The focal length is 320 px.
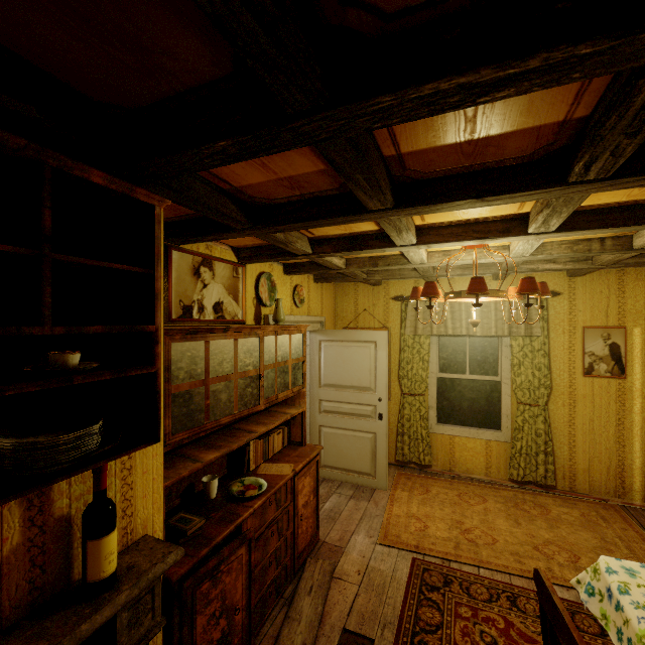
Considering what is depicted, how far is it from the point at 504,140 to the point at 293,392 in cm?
250

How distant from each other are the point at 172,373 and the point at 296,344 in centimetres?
149

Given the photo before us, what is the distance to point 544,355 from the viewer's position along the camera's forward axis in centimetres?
415

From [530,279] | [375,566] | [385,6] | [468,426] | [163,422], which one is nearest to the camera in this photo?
[385,6]

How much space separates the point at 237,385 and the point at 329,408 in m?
2.50

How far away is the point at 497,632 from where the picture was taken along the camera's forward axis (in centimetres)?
231

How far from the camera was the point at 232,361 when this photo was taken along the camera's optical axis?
221 cm

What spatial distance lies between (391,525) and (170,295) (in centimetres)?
326

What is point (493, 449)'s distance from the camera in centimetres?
448

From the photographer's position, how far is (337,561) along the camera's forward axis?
9.85 ft

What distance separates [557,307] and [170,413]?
4634mm

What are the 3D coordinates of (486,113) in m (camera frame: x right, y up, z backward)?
(0.55, 0.70, -1.08)

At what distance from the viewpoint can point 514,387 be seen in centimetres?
430

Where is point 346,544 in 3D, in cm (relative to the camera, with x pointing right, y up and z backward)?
(24, -223, -323)

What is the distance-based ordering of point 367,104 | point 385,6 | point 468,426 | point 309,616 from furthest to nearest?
point 468,426, point 309,616, point 367,104, point 385,6

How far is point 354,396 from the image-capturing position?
4379 millimetres

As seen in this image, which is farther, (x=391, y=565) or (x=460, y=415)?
(x=460, y=415)

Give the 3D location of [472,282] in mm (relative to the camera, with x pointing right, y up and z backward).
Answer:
(1040, 277, -2240)

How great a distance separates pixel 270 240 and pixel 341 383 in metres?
2.66

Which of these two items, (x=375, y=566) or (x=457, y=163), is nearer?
(x=457, y=163)

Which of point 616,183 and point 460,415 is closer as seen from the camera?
point 616,183

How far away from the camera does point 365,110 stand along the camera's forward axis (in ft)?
2.87

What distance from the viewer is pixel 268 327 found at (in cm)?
264
